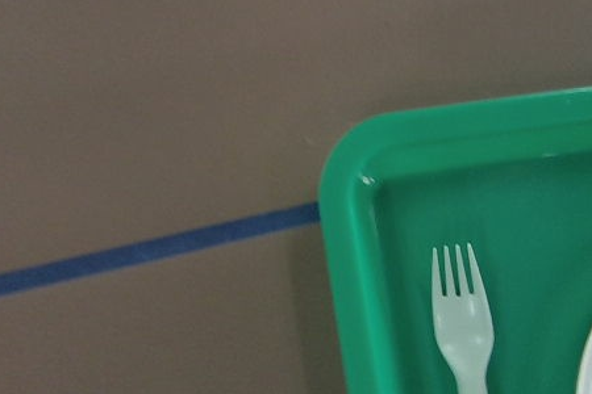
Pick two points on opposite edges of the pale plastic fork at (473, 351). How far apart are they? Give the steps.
True size: about 2.2 cm
Edges: (443, 356), (491, 349)
Size in pixels = sqrt((491 - 443)^2 + (356 - 349)^2) = 49 px
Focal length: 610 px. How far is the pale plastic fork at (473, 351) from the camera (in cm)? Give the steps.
Depth = focal length * true size / size in pixels = 610 * 2.2 / 49 = 27.4 cm
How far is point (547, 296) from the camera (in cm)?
28.1
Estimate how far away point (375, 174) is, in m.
0.274
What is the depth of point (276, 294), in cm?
28.5
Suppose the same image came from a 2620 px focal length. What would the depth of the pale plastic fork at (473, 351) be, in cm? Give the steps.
Depth = focal length * true size / size in pixels = 2620 * 2.2 / 49 = 117.6 cm
